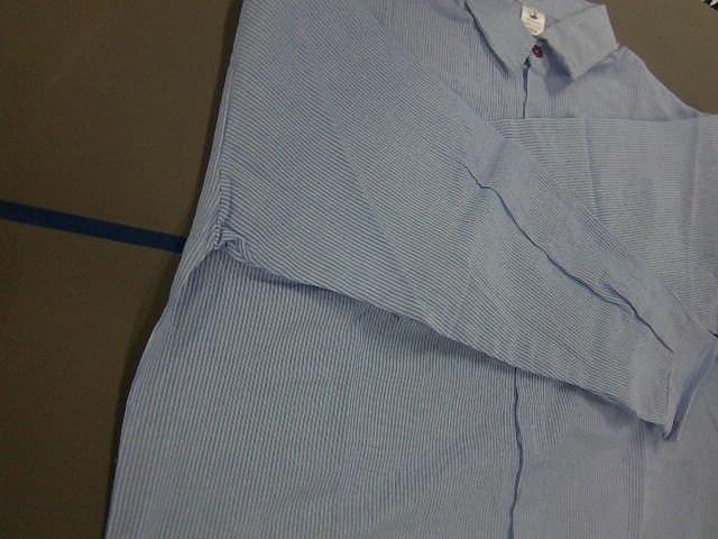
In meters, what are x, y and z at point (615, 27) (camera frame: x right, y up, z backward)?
(0.255, 0.244, -0.518)

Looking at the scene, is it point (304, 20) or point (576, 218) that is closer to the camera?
point (304, 20)

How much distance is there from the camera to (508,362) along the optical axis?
382mm

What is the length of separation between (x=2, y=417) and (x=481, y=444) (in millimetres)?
288

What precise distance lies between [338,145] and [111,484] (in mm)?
245

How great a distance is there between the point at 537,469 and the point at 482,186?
8.46 inches

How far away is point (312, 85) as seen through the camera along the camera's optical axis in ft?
1.18

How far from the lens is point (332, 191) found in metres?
0.35

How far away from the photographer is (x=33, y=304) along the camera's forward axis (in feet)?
0.89

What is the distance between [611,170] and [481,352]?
22.7 centimetres

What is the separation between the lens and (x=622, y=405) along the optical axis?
0.42m

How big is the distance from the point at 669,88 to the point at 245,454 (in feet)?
1.78

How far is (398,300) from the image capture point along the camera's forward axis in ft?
1.15

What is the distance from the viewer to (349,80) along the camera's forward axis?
374 mm

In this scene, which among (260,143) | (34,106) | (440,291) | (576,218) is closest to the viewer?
(34,106)

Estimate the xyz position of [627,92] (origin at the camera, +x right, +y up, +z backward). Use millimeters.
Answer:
(260, 175, -505)

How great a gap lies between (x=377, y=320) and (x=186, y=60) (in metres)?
0.20

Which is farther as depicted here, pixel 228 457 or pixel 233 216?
pixel 233 216

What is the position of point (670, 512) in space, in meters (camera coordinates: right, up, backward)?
(0.260, -0.201, -0.435)

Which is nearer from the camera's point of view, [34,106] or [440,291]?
[34,106]

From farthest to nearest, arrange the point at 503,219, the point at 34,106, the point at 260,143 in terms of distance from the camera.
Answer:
1. the point at 503,219
2. the point at 260,143
3. the point at 34,106

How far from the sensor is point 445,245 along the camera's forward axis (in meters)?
0.38

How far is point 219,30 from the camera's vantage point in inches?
13.35
